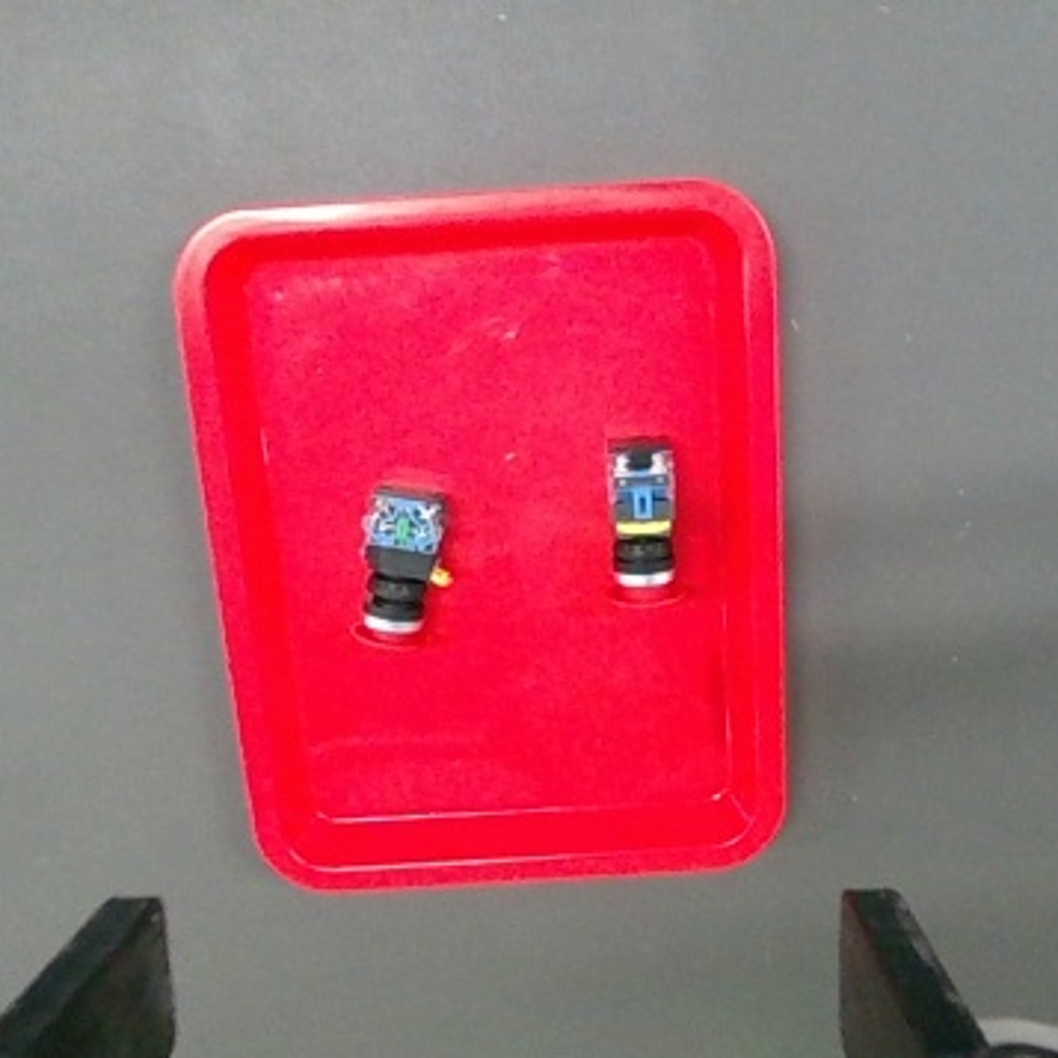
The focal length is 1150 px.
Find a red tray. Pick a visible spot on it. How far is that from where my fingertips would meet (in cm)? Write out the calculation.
Where the fingertips would meet: pixel (509, 968), depth: about 16.4 cm
Red tray: pixel (514, 315), depth: about 53.4 cm
Forward = object depth - fingertip depth = 53.4 - 16.4 = 37.0 cm
Right of the fingertips: about -2.1 cm
Down from the fingertips: about -16.4 cm
Total distance = sqrt(forward^2 + right^2 + down^2) = sqrt(37.0^2 + (-2.1)^2 + (-16.4)^2) = 40.5 cm
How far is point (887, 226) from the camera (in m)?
0.527
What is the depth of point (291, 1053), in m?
0.631
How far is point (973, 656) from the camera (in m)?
0.579
